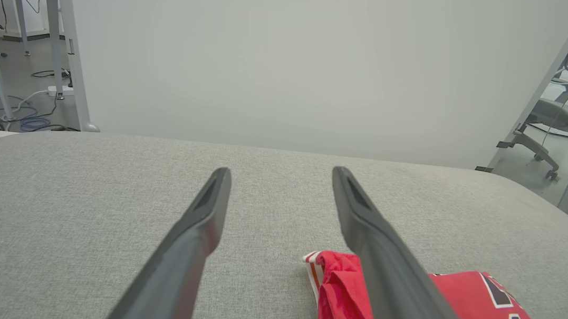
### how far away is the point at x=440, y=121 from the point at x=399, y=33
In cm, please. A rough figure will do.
28

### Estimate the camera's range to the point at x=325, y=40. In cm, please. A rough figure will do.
60

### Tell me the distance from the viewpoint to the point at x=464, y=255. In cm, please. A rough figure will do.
32

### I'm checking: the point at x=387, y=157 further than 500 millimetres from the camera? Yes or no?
yes

